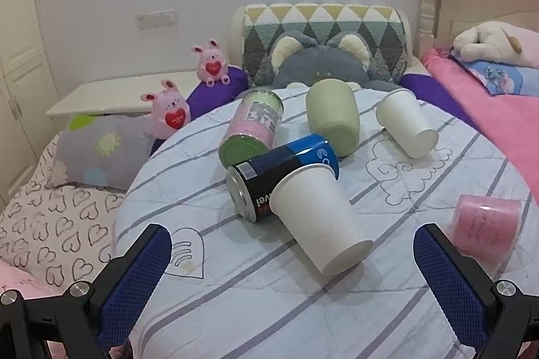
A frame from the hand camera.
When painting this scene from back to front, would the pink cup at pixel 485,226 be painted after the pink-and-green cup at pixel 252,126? yes
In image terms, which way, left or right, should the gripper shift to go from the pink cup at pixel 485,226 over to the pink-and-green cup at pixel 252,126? left
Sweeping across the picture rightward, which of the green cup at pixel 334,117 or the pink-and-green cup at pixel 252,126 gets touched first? the pink-and-green cup
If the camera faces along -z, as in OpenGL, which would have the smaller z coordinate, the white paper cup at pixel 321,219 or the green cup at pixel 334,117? the green cup
